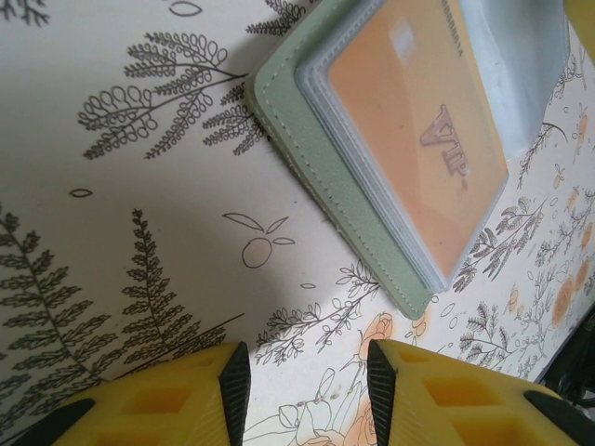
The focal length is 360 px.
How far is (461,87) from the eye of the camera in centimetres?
11.2

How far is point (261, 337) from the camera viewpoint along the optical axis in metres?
0.10

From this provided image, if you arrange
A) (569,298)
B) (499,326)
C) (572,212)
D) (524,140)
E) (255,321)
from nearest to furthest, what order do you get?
(255,321) → (524,140) → (499,326) → (572,212) → (569,298)

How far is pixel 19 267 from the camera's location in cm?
6.1

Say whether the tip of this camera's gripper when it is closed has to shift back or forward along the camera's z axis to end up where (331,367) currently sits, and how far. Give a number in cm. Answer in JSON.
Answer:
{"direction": "forward", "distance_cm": 2.6}

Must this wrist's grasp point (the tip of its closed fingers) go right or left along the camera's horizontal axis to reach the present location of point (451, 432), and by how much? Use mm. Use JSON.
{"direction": "right", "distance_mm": 20}

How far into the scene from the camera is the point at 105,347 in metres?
0.07

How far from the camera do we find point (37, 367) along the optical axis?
0.07m

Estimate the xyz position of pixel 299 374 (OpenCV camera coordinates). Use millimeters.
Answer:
(0, 46, 111)

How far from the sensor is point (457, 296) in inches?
6.52

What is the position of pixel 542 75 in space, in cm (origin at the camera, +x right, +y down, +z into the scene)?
(10.7, -6.6, 15.9)

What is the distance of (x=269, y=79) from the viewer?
73mm

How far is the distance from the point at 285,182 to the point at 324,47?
0.03 meters

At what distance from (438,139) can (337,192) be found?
0.04 meters

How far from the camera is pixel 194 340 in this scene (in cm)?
8.5

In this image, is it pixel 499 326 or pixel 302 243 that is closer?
pixel 302 243

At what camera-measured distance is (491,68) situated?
130 millimetres

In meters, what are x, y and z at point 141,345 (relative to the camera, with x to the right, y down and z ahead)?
(-0.034, 0.026, 0.077)

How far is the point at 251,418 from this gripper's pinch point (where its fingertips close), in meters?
0.03

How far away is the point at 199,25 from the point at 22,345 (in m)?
0.07

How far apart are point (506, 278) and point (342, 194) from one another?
0.15 metres

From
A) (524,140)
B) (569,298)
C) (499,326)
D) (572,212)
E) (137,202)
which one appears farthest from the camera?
(569,298)

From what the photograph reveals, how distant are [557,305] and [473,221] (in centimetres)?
20.7

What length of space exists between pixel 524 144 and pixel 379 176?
0.342 feet

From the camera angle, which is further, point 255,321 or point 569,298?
point 569,298

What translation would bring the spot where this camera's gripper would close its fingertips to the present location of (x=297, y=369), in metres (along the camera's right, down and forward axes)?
(-0.003, 0.010, 0.015)

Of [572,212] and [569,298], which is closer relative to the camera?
[572,212]
